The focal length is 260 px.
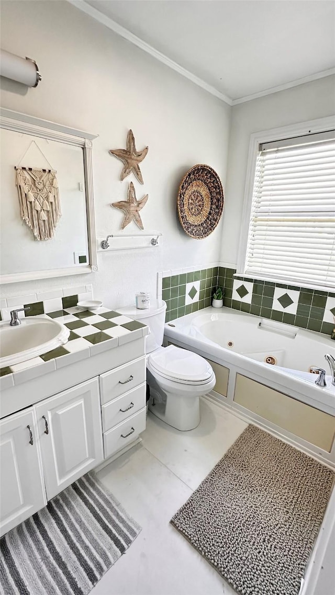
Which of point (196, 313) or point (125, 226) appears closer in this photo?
point (125, 226)

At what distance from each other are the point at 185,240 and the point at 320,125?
1363 mm

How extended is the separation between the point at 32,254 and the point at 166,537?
1572 mm

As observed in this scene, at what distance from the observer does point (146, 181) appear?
6.36 ft

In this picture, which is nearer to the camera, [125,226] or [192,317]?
[125,226]

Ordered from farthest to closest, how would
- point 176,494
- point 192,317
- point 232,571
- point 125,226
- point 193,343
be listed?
point 192,317
point 193,343
point 125,226
point 176,494
point 232,571

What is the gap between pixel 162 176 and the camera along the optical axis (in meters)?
2.05

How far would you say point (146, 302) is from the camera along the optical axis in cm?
194

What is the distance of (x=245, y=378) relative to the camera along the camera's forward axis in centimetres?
198

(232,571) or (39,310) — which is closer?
(232,571)

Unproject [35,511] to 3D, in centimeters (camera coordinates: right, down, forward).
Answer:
(-60, 98, 121)

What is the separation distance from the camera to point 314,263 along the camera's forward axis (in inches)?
90.4

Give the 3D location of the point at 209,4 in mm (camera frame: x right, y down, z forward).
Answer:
(219, -1545, 1393)

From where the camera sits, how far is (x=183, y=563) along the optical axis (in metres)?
1.17

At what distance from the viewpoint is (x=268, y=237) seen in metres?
2.54

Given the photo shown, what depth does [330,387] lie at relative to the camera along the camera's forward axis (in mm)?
1641

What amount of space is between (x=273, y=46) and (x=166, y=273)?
1.68 m

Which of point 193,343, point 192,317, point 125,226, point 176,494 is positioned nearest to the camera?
point 176,494

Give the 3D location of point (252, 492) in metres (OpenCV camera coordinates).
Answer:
(0.48, 1.10, 1.49)

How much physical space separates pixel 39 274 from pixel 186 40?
1.72 meters

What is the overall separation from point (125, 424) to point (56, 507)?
1.68ft

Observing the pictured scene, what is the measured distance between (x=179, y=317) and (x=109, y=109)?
174 cm

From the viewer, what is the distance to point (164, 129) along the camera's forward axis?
1984 mm
